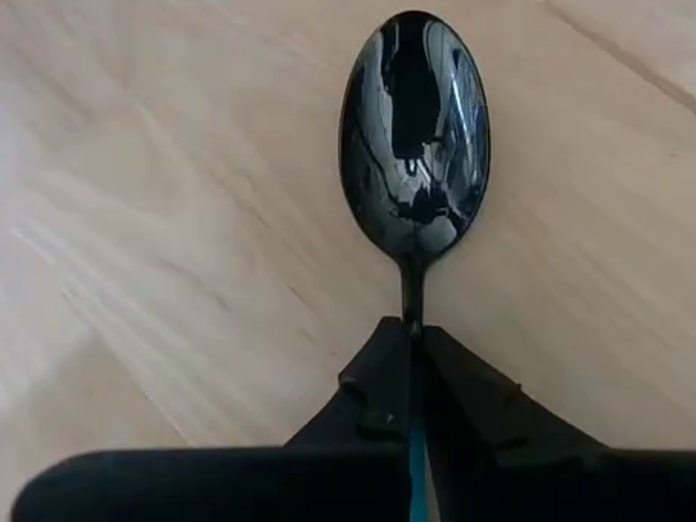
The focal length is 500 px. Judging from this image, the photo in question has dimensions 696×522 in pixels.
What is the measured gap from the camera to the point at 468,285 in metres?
0.105

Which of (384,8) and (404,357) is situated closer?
(404,357)

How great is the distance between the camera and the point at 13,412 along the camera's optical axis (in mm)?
108

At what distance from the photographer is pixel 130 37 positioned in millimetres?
127

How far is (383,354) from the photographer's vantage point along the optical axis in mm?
87

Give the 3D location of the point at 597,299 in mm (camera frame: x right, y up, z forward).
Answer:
(53, -8, 101)

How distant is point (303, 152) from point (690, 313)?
9.1 centimetres

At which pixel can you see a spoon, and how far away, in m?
[415, 137], 0.099 m

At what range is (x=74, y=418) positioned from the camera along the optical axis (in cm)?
10.7

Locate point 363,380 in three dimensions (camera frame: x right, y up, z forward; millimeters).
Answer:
(3, -19, 77)

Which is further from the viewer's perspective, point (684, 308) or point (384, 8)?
point (384, 8)

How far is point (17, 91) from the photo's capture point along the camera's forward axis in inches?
5.00

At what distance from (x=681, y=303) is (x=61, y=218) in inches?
5.44

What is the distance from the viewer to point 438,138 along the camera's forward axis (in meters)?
0.099

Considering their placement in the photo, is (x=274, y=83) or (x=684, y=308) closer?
(x=684, y=308)

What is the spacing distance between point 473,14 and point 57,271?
0.115 metres

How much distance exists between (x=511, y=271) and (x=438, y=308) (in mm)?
18

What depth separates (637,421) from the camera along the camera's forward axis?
9.5 centimetres
